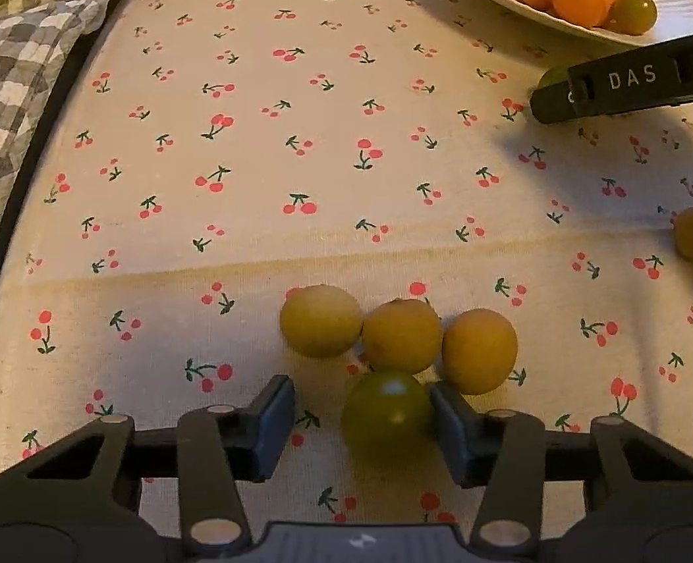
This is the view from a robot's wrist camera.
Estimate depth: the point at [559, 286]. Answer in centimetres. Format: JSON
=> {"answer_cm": 19.0}
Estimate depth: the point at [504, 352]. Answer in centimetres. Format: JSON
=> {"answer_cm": 15.7}
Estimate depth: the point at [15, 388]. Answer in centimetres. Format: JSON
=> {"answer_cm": 16.4}
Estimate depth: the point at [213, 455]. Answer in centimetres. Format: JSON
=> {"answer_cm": 8.3}
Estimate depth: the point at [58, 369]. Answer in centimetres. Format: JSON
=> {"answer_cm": 16.9}
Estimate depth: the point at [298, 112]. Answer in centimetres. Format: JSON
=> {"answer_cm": 23.6}
